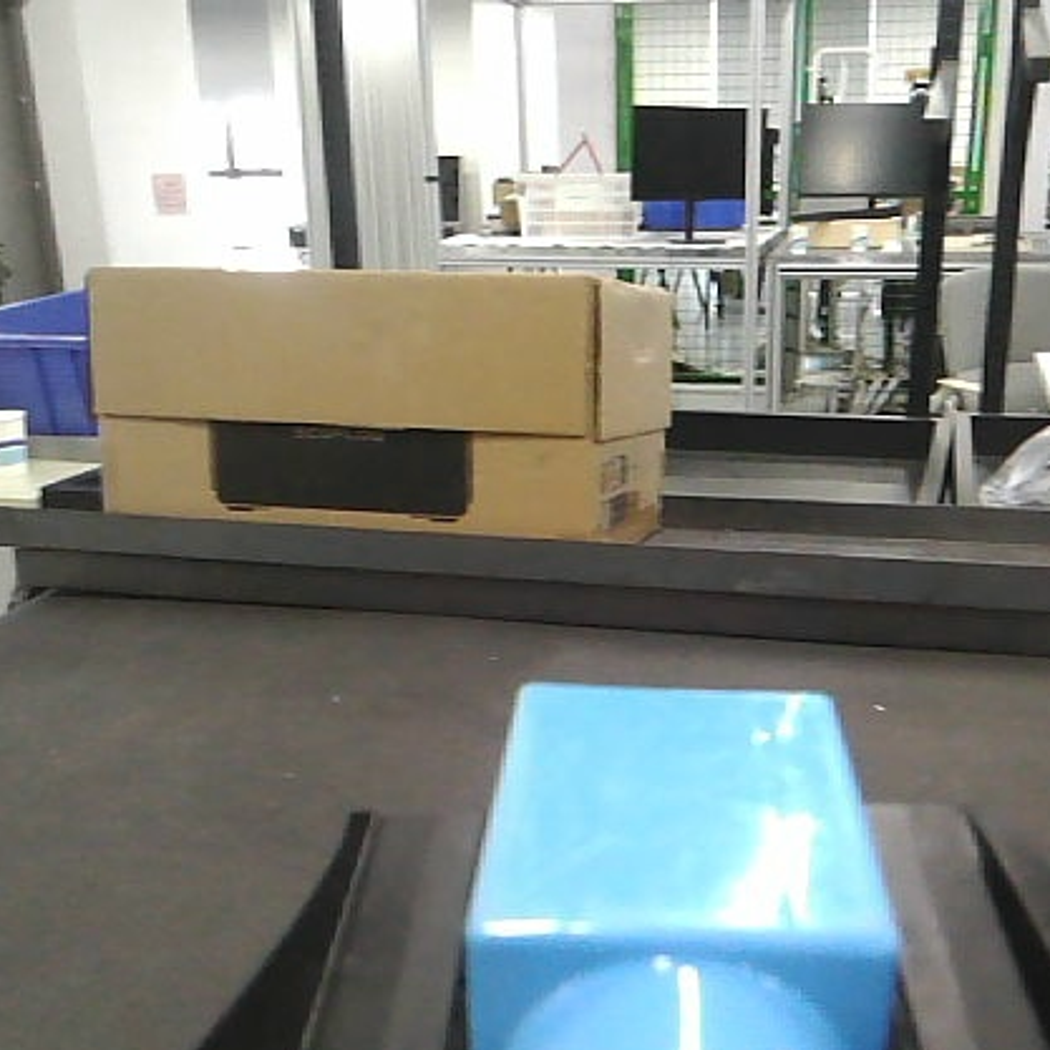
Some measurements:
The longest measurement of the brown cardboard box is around 19.7 inches.
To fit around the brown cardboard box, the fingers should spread 8.3 inches.
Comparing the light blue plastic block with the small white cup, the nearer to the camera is the light blue plastic block.
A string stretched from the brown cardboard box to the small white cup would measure 35.5 inches.
